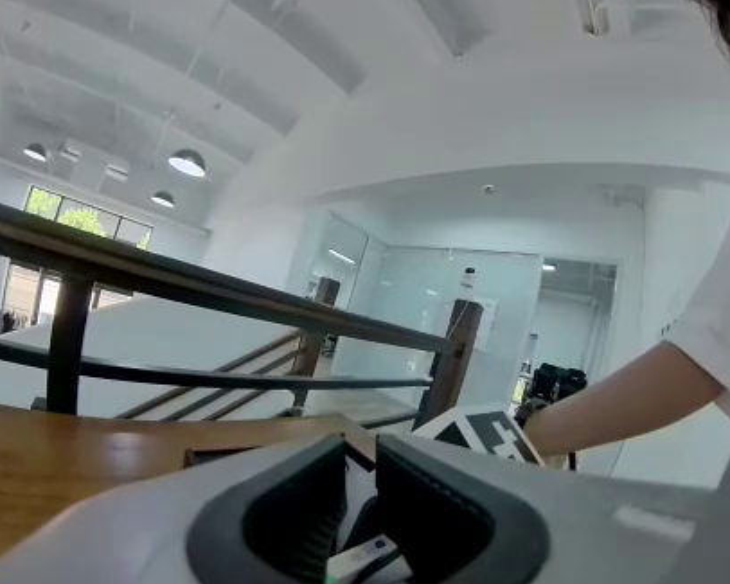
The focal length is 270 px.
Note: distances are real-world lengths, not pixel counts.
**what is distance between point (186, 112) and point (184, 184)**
172 cm.

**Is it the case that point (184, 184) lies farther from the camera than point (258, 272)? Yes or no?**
Yes.

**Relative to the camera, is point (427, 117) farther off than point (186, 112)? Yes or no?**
No.

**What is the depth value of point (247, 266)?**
391 cm.

